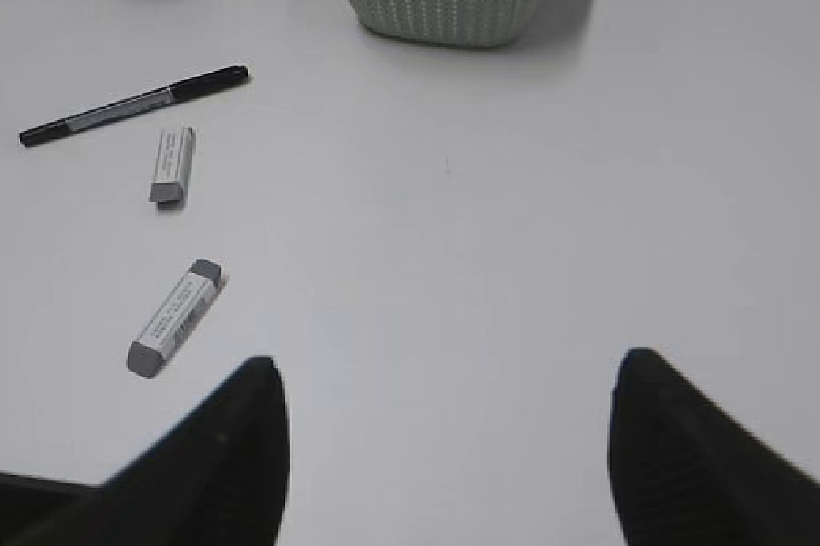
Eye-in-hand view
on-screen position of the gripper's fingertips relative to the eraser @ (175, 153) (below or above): Below.
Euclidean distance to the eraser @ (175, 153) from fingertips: 38.3 cm.
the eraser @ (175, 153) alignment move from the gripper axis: 15.6 cm left, 6.3 cm down.
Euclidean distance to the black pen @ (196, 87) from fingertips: 42.9 cm.
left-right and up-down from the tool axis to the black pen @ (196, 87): 15.6 cm left, 3.7 cm down.
